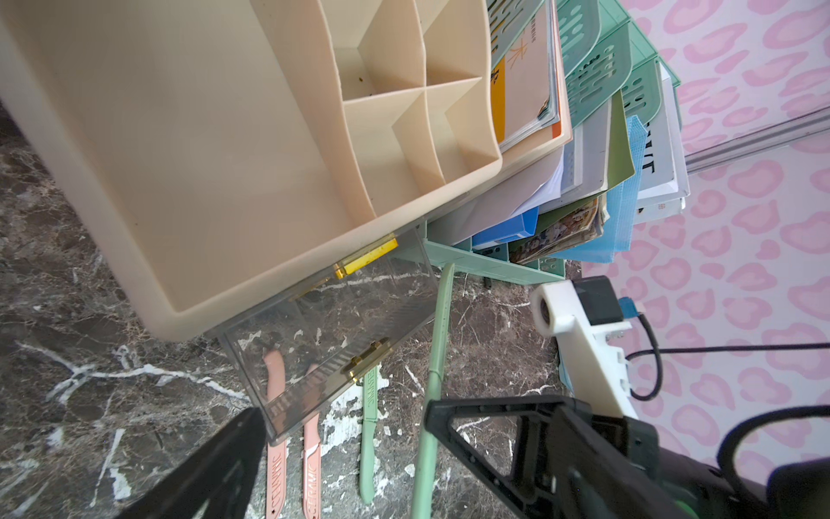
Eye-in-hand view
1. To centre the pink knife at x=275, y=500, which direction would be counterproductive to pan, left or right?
Right
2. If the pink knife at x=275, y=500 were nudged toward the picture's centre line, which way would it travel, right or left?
Right
